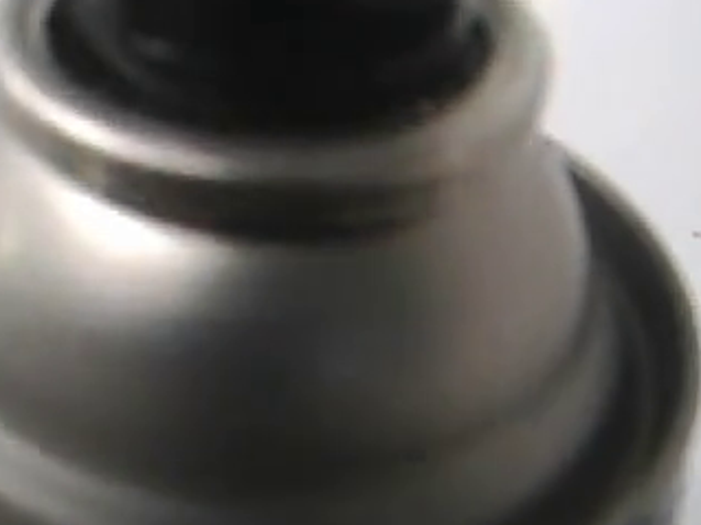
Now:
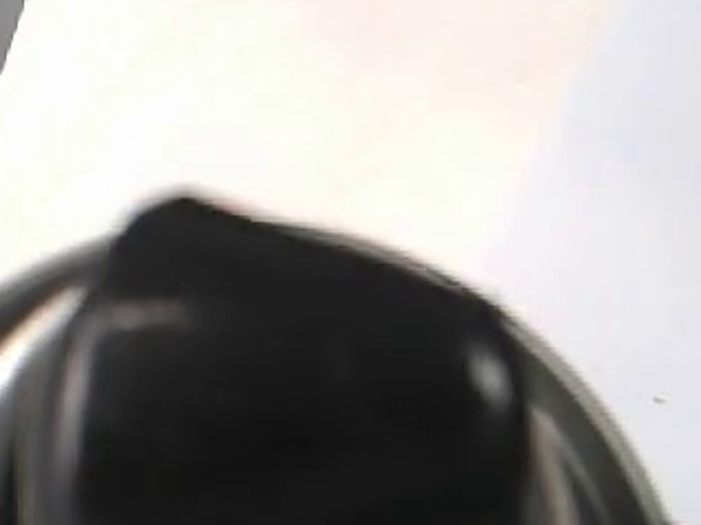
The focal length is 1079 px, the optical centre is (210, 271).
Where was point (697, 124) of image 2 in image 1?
out of view
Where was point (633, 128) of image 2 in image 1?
out of view
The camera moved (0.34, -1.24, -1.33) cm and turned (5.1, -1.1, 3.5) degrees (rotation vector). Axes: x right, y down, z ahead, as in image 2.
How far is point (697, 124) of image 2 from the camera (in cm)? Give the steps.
In image 1: out of view, so can't triangulate
Estimated depth ≈ 19.9 cm
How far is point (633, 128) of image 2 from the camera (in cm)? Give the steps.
In image 1: out of view, so can't triangulate
Estimated depth ≈ 21.0 cm
